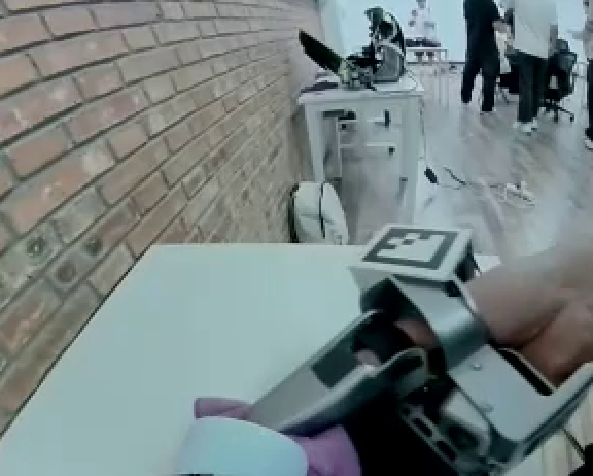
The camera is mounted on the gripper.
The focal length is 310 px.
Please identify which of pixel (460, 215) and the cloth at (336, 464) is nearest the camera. the cloth at (336, 464)
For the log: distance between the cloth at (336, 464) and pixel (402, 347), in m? approx. 0.072 m
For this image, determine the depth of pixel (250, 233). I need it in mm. approx. 1132 mm
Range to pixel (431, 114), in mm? approx. 4042 mm
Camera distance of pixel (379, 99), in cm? approx. 162.6 cm
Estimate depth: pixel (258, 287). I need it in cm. approx. 47.3 cm
